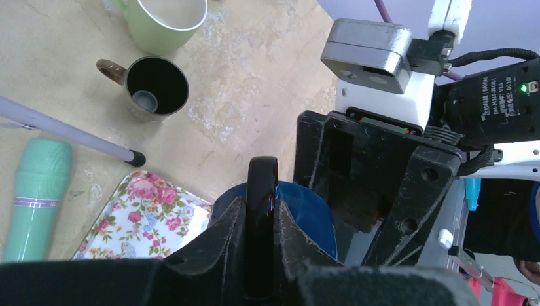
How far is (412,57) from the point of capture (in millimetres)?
132

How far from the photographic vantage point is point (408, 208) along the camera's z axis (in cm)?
15.2

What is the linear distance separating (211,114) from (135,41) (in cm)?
13.9

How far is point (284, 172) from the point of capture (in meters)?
0.501

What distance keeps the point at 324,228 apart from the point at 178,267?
0.114m

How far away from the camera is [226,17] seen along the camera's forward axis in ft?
1.535

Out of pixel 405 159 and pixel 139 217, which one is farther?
pixel 139 217

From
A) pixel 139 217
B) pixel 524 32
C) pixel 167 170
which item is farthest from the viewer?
pixel 524 32

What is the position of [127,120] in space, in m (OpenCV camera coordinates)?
(-0.185, -0.042, 0.369)

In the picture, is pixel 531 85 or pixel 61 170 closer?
pixel 531 85

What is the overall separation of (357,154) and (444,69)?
0.066m

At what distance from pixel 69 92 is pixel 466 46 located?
0.706m

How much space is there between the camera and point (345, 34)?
143mm

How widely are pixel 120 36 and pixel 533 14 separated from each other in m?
0.671

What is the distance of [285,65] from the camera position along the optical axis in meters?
0.529

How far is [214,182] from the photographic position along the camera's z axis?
42.7cm

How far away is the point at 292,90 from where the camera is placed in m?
0.532

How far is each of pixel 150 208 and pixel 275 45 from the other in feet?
1.150

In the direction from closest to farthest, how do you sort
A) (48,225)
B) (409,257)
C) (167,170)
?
(409,257)
(48,225)
(167,170)

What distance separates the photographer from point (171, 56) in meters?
0.409

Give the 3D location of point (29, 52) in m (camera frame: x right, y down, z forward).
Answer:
(-0.269, -0.113, 0.319)

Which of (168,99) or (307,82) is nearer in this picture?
(168,99)

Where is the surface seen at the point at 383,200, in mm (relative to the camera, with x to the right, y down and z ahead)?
(71, 29, 172)
